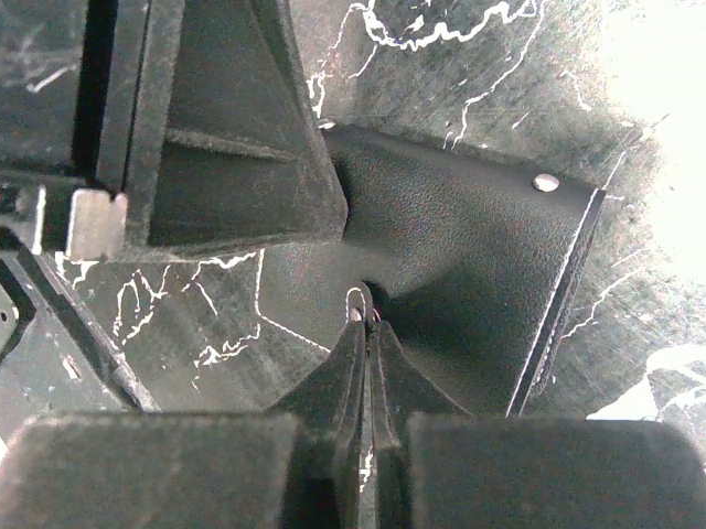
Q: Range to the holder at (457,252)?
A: 139 millimeters
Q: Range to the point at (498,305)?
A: 135 millimeters
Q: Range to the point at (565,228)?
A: 122 millimeters
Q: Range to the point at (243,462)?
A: 32 millimeters
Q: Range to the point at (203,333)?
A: 220 millimeters
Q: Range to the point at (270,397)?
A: 210 millimeters
